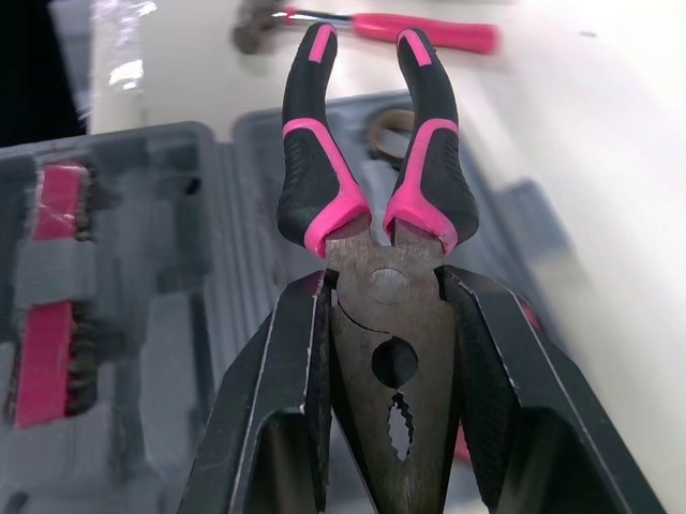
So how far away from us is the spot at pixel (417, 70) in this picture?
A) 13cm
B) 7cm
A)
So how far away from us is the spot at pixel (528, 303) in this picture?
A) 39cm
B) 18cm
B)
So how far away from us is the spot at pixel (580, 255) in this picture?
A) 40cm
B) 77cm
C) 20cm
C)
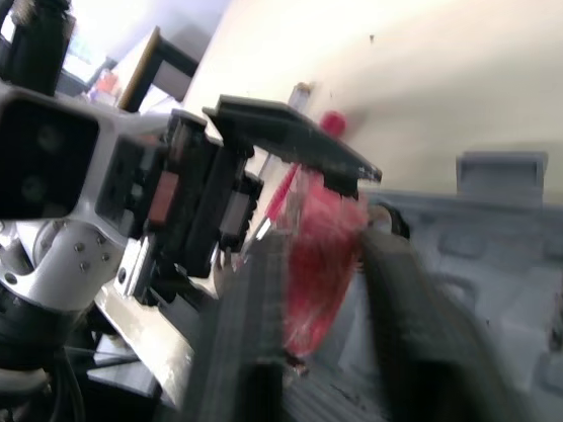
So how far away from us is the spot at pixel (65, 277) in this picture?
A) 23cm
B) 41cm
A)
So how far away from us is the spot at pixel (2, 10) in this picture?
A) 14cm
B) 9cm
A)
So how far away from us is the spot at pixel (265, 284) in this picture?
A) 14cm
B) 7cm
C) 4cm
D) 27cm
B)
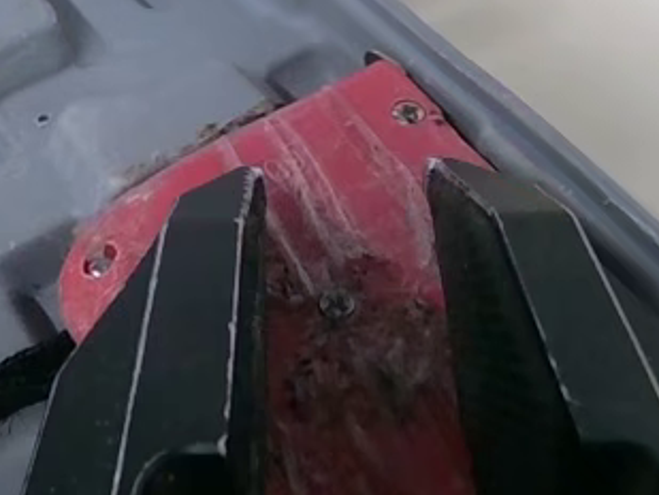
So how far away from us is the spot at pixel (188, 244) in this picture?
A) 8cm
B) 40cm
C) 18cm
A)
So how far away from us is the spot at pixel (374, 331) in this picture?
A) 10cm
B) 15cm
A)
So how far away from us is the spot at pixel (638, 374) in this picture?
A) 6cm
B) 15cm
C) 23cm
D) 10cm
A)
